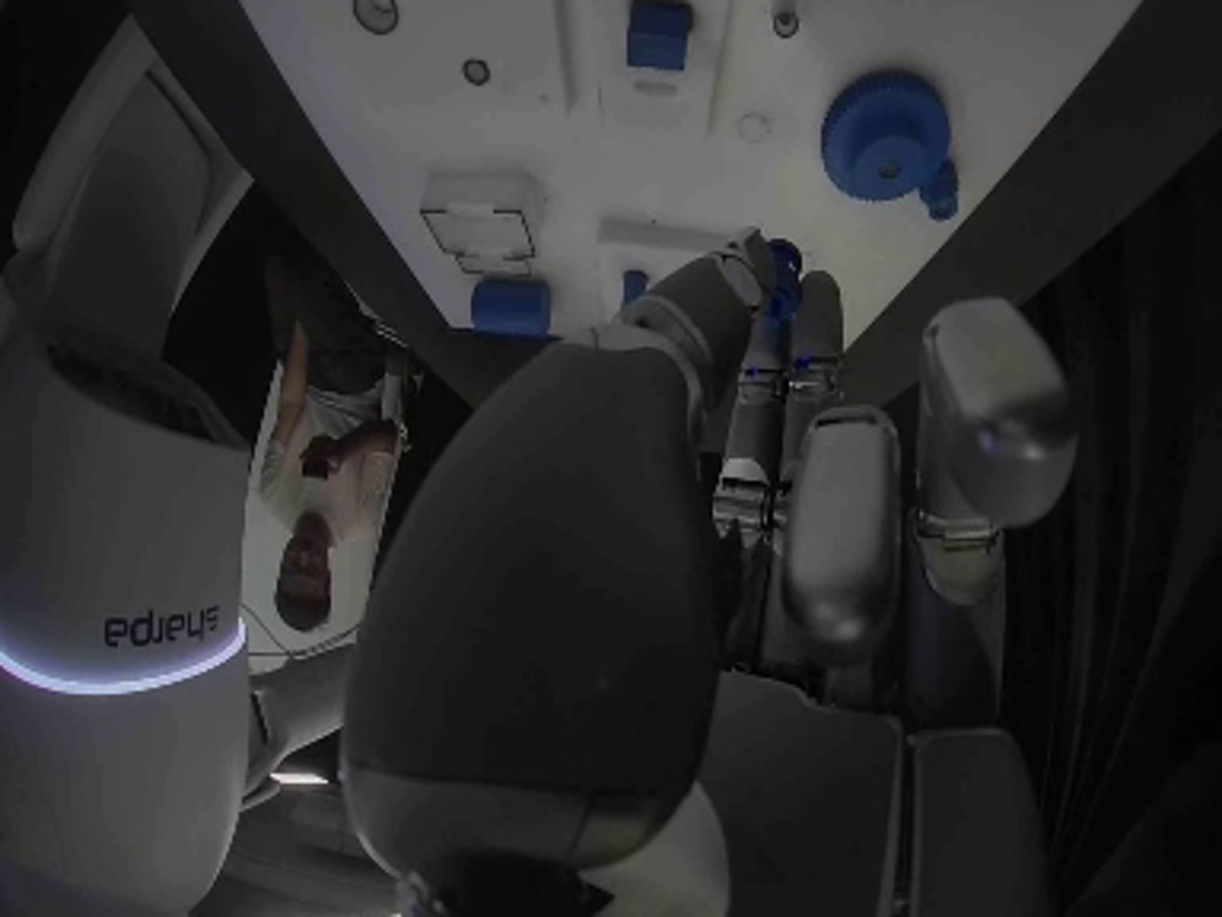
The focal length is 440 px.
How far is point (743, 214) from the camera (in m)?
0.247
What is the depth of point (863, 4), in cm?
13.1
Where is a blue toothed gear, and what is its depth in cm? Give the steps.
Pixel: (889, 135)
Endpoints: (889, 71), (889, 199)
Span in the image = 199 - 71 = 128 px
Physical span ~ 5.0 cm
Distance = focal length * physical span / span in the image = 440 * 5.0 / 128 = 17.2 cm
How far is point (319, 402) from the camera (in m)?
1.060
